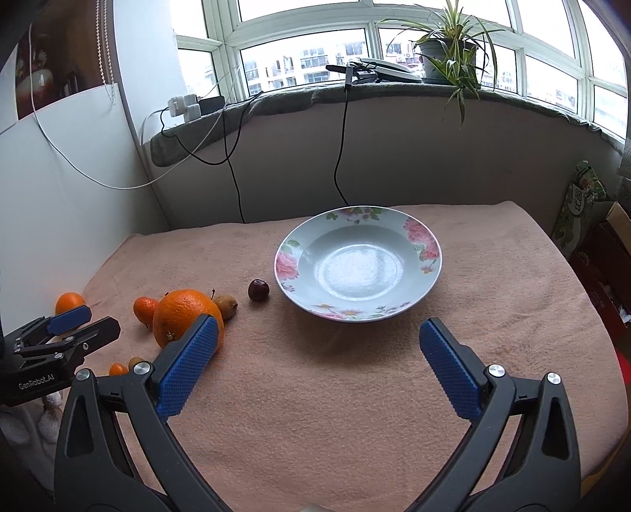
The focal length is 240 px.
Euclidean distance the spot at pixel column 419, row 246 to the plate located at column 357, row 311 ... 11 centimeters
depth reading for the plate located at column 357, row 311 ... 21 centimeters
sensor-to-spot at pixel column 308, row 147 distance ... 45 centimeters
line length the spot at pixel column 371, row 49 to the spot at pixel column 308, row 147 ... 90 centimeters
